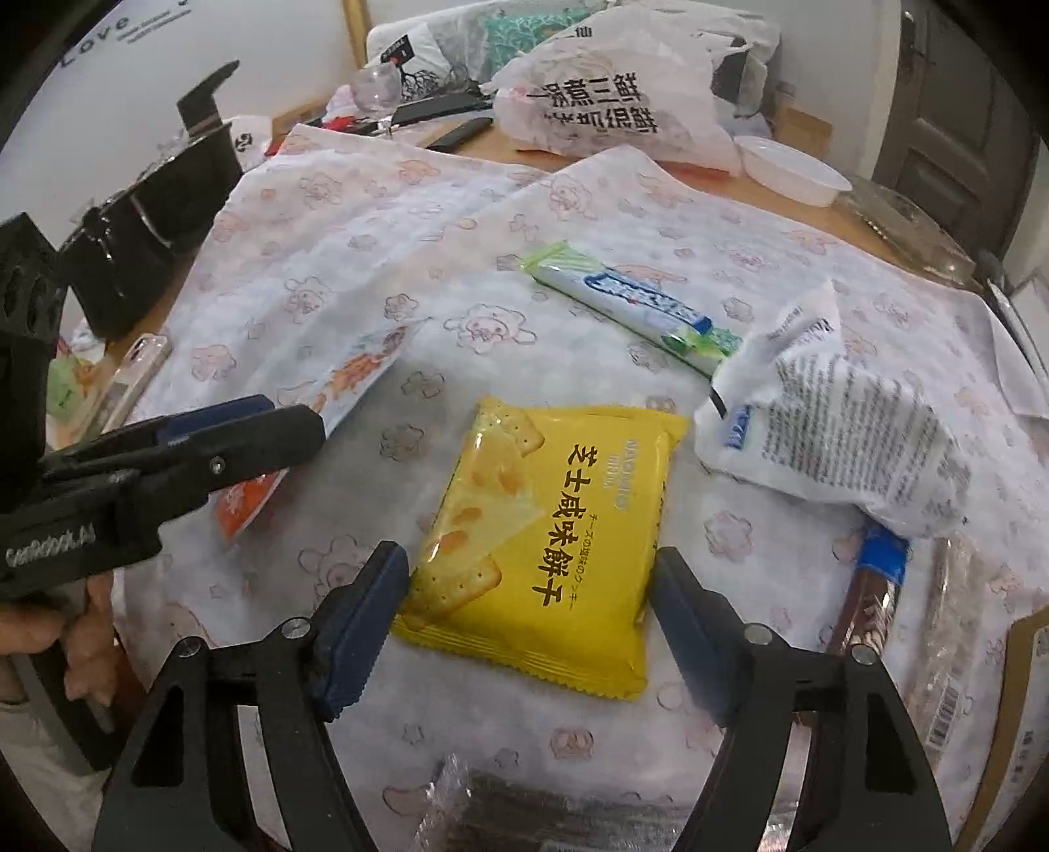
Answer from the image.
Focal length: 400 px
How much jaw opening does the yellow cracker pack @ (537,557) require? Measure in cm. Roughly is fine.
7 centimeters.
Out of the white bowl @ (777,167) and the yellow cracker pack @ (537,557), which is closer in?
The yellow cracker pack.
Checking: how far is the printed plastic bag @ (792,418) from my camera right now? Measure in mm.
123 millimeters.
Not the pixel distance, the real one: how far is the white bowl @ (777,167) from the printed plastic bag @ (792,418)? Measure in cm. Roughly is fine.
33 centimeters.
